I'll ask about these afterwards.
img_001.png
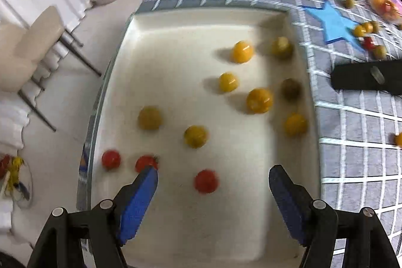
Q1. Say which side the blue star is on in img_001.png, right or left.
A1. right

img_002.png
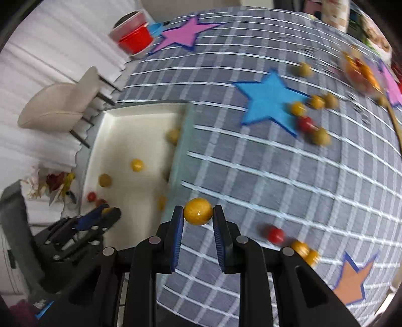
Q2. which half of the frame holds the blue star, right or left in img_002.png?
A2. right

